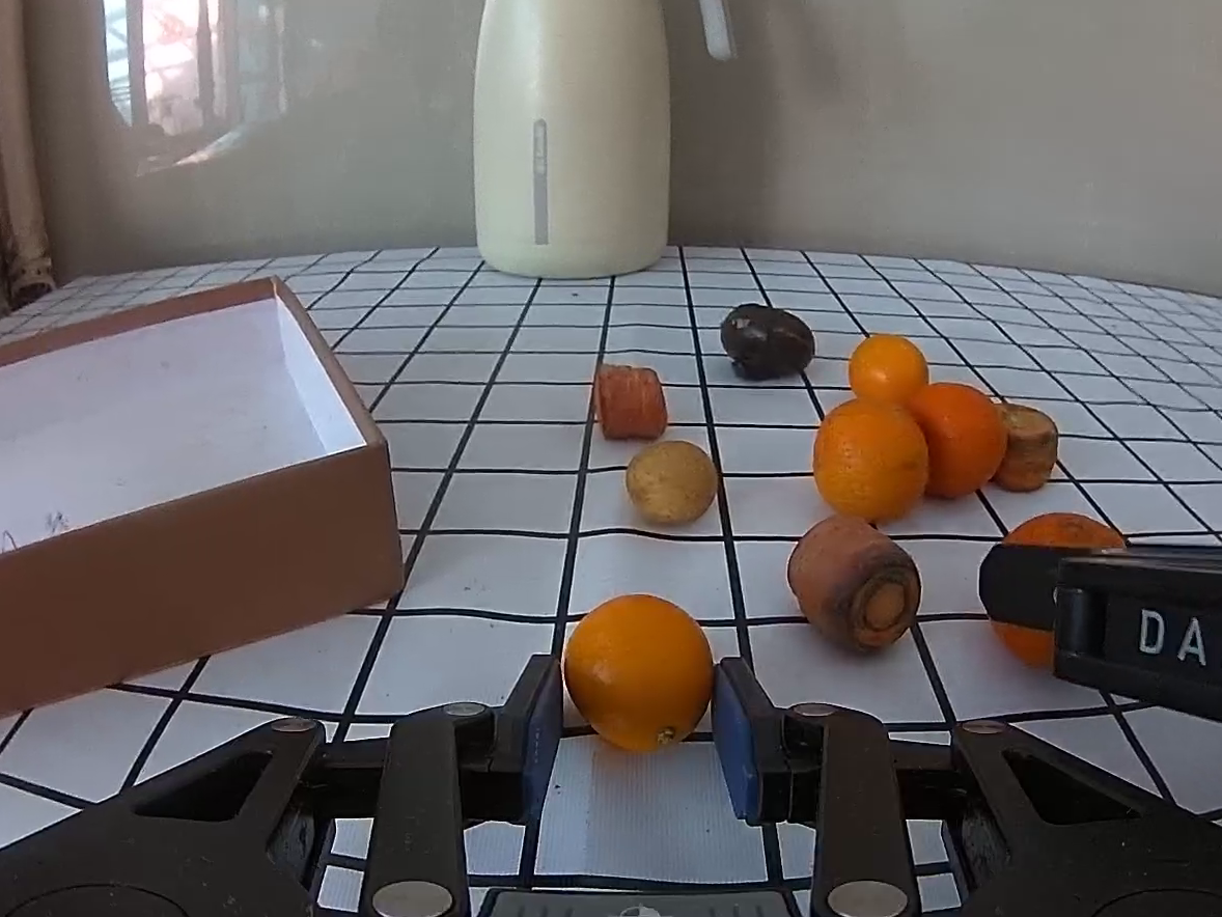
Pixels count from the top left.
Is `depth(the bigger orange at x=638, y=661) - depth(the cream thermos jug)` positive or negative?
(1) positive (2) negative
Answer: 2
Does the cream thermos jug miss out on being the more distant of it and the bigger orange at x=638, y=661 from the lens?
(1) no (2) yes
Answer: 1
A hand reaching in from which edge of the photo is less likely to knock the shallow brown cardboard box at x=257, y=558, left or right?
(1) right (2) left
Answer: 1
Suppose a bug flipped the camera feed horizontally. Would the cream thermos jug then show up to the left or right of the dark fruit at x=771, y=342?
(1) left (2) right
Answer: 2
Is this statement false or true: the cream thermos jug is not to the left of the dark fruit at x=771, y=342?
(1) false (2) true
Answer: 1
